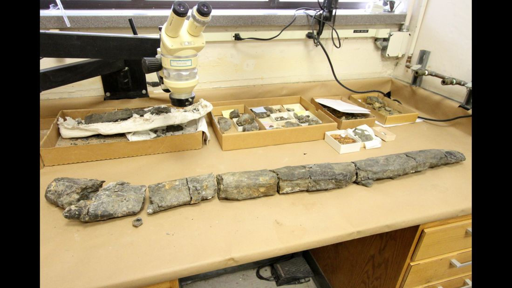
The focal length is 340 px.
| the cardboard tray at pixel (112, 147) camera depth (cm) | 86.3 |
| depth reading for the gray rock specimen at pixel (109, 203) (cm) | 69.1 |
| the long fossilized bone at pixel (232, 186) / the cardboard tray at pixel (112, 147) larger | long fossilized bone |
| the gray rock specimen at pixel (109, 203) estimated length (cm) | 17.5 |
